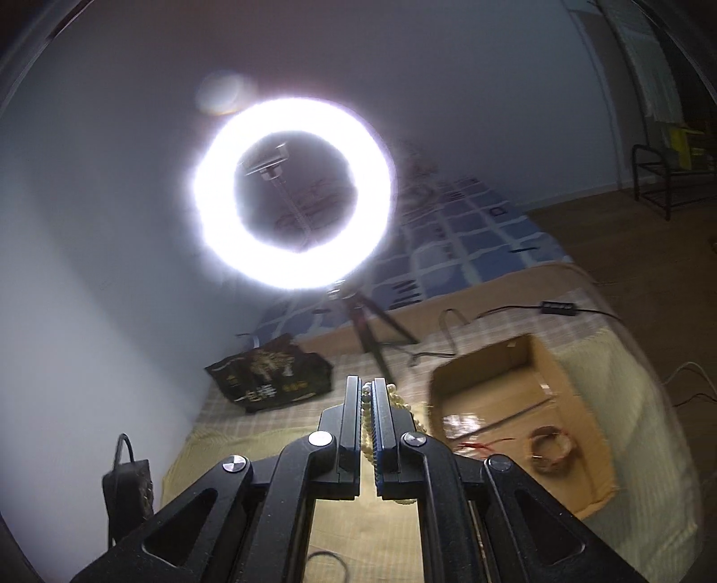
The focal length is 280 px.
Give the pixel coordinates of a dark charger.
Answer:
(128, 493)

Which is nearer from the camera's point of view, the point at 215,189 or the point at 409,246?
the point at 215,189

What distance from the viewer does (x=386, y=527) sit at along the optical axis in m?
0.270

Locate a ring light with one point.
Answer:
[291, 191]

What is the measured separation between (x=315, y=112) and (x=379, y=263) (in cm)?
67.9

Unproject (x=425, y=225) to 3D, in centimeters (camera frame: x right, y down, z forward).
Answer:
(25.2, -33.5, 102.2)

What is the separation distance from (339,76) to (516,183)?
121.3 centimetres

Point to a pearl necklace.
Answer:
(366, 425)

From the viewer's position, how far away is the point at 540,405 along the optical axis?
0.985 ft

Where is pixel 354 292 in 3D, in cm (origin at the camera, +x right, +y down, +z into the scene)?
(-1.1, -3.1, 43.9)

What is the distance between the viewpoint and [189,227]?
776 mm

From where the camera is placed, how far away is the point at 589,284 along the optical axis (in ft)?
1.364

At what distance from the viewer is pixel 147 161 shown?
0.604 m

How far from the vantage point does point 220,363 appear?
1.638 ft

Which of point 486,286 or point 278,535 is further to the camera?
point 486,286

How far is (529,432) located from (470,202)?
101.7 cm

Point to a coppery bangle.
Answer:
(551, 453)

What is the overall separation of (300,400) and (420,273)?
0.467 m

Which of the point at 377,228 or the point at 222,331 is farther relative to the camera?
the point at 222,331

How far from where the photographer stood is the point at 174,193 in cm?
72.3

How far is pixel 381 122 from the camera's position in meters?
1.268
